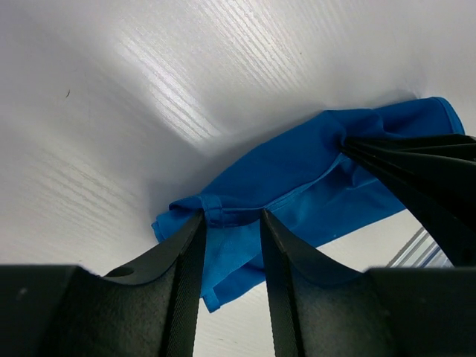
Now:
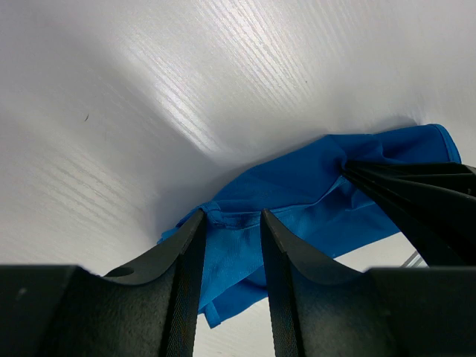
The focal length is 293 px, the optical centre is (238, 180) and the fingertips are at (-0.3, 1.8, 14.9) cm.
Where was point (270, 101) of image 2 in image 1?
[263, 75]
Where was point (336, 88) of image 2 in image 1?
[332, 60]
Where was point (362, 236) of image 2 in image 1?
[364, 216]
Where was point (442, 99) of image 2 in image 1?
[443, 71]
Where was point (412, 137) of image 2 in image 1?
[413, 110]
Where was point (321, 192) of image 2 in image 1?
[321, 170]
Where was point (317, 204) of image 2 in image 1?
[318, 182]
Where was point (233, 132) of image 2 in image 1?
[227, 111]
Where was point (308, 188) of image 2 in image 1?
[306, 165]
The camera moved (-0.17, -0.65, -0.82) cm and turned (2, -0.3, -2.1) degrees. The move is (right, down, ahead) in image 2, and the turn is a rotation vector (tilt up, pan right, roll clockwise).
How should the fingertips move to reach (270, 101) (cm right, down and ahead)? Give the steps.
Same point in image 1: (263, 75)
Lens distortion: small
Corrected for the turn = (263, 75) rotated by (-2, 0.3, 2.1) degrees = (268, 87)
Parallax in y = 87 - 101 = -14 px
Pixels from centre = 87 - 180 = -93 px
Depth = (focal length · move down - pixels from centre · move ahead) / parallax = (293 · (-0.65) - (-93) · (-0.82)) / (-14) = (-190.45 - 76.26) / (-14) = -266.71 / (-14) = 19.1 cm
Right of the camera = (x - centre x) · depth / focal length = (270 - 238) · 19.1 / 293 = 2.1 cm
Down from the camera = (y - centre y) · depth / focal length = (101 - 180) · 19.1 / 293 = -5.1 cm
Offset = (right, down, depth) - fingertips = (2.1, -5.1, 19.1) - (-0.3, 1.8, 14.9) = (2.4, -6.9, 4.2) cm
If I closed now, would that point be between the fingertips? no
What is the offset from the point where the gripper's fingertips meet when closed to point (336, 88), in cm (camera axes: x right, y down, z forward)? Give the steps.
Same point in image 1: (332, 60)
Lens distortion: small, but the point shifts too little to triangulate reliably
Estimated depth ≈ 20.7 cm
Right of the camera = (x - centre x) · depth / focal length = (336 - 238) · 20.7 / 293 = 6.9 cm
Down from the camera = (y - centre y) · depth / focal length = (88 - 180) · 20.7 / 293 = -6.5 cm
Offset = (right, down, depth) - fingertips = (6.9, -6.5, 20.7) - (-0.3, 1.8, 14.9) = (7.2, -8.3, 5.8) cm
If I closed now, would that point be between the fingertips? no
